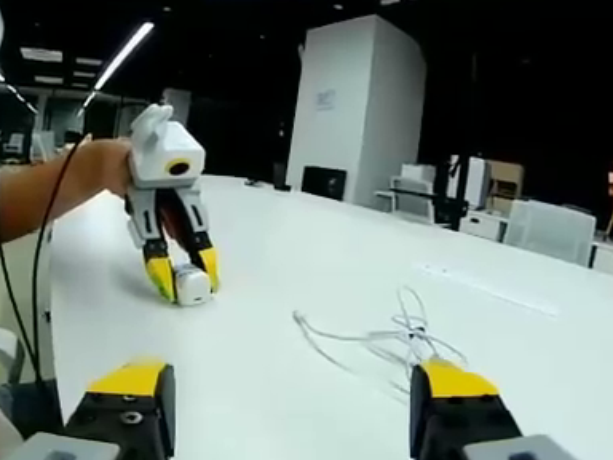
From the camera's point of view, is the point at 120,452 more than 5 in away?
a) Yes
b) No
b
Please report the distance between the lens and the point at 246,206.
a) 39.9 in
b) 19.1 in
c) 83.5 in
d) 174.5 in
a
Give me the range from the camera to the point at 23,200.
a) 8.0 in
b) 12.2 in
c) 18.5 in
b
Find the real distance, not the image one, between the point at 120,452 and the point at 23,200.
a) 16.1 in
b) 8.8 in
a
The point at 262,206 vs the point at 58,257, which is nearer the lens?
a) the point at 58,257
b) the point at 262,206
a
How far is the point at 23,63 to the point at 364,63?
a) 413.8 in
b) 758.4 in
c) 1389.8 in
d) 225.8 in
d
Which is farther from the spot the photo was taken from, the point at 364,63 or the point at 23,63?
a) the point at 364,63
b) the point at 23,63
b
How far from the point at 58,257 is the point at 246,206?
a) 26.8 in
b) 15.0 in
a
